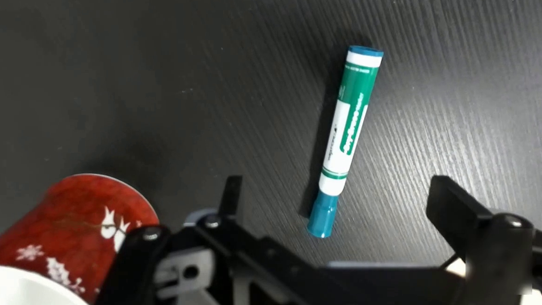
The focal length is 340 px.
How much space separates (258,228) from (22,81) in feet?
0.59

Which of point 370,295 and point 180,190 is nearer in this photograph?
point 370,295

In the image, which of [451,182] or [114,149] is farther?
[114,149]

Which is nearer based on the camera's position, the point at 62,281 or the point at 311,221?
the point at 62,281

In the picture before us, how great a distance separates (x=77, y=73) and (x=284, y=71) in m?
0.12

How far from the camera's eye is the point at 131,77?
207 millimetres

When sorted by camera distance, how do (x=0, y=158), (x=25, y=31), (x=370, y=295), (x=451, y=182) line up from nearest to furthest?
(x=370, y=295)
(x=451, y=182)
(x=25, y=31)
(x=0, y=158)

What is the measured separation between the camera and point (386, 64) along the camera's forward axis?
0.665 ft

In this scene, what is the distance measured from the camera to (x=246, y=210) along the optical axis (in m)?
0.25

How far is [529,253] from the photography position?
93mm

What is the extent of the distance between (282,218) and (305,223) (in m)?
0.02

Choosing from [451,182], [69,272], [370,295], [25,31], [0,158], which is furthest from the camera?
[0,158]

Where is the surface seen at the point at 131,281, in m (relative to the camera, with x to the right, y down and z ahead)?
(-0.036, 0.033, 0.088)

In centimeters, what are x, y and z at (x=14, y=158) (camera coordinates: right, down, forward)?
(-17.4, 0.4, 23.1)

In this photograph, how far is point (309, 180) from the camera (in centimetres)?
23.7

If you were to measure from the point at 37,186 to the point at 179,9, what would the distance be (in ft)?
0.53

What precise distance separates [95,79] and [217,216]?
142mm

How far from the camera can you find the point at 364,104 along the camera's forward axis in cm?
19.7

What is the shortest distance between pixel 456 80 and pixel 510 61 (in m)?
0.03

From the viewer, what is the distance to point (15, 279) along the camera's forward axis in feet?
0.52

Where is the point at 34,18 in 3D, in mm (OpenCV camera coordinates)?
(-134, -76, 193)

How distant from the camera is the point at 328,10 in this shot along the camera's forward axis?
0.623 feet

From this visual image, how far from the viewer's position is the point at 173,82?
208mm
